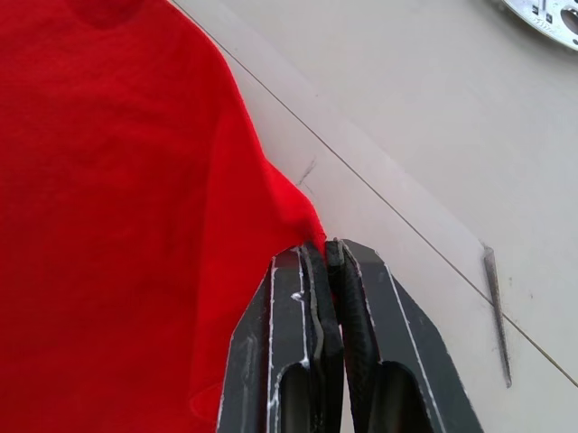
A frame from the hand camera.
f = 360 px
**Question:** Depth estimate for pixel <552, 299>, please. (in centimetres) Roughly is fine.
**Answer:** Roughly 20 cm

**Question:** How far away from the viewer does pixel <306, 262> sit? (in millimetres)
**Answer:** Roughly 81 mm

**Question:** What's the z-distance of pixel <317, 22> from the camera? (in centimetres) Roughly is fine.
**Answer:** Roughly 21 cm

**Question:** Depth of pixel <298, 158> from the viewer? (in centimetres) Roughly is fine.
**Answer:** Roughly 18 cm

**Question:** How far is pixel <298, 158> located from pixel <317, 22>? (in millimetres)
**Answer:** Roughly 95 mm

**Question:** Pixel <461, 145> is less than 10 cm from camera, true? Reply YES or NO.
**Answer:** NO

